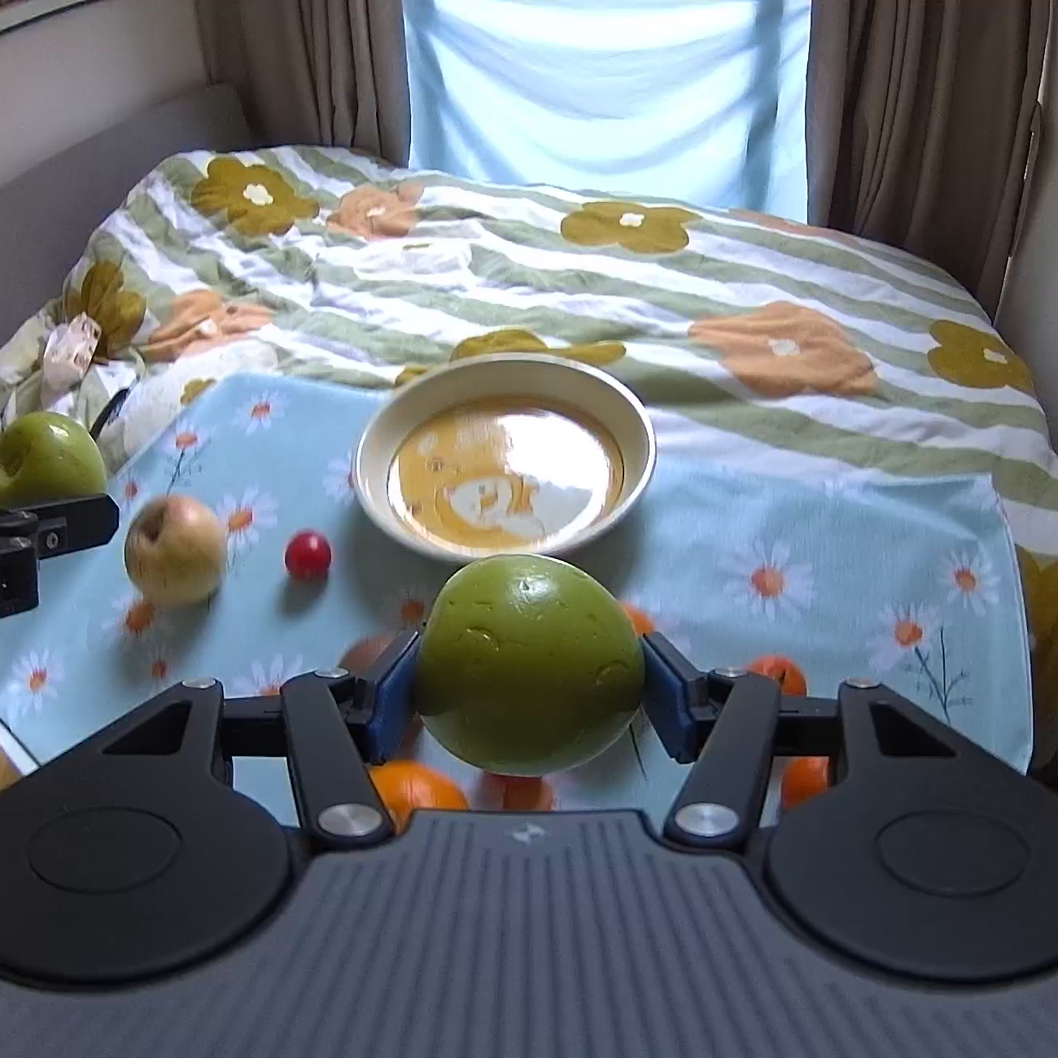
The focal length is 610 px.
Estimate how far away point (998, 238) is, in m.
0.964
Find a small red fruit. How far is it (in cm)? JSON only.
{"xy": [308, 556], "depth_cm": 35.5}
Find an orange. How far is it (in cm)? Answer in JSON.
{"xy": [407, 788], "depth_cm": 23.2}
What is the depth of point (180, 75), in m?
1.217
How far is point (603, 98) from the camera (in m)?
1.318
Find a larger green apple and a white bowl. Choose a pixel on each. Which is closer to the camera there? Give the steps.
Larger green apple: at (529, 674), depth ≈ 10.9 cm
White bowl: at (534, 380), depth ≈ 45.9 cm
Compare the depths: 10.9 < 45.9
Closer to the camera: larger green apple
